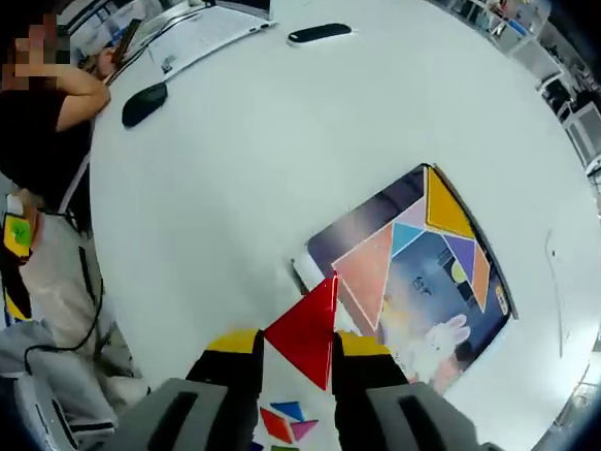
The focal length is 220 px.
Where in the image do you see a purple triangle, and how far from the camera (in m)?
(463, 254), 0.158 m

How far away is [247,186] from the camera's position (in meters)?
0.21

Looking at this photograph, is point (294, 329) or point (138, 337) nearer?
point (294, 329)

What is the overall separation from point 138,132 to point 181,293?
0.26 m

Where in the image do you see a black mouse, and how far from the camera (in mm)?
(144, 103), 241 mm

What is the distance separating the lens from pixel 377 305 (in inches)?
6.16

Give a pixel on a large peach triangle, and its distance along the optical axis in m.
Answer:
[367,272], 0.164 m

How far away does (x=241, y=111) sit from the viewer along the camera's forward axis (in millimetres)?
234

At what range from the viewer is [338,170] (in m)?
0.21

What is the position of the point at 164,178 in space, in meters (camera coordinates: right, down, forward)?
(-0.164, -0.059, 0.222)

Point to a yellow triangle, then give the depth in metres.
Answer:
(445, 203), 0.172 metres

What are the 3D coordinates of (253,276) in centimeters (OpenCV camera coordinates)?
(-4.3, 4.5, 18.9)

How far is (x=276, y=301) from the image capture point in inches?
7.19

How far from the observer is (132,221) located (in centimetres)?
21.3

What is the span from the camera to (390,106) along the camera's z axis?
0.728 ft

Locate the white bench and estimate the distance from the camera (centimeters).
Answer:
(253, 157), 21.7 centimeters

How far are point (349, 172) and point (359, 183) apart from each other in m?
0.01

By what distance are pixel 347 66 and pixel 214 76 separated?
199 millimetres

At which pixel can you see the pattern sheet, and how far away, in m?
(416, 281), 0.158 m

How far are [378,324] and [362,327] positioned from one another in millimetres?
14

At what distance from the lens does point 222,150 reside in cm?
22.3

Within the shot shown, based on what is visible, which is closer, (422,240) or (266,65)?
(422,240)

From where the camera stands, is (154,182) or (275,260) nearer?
(275,260)
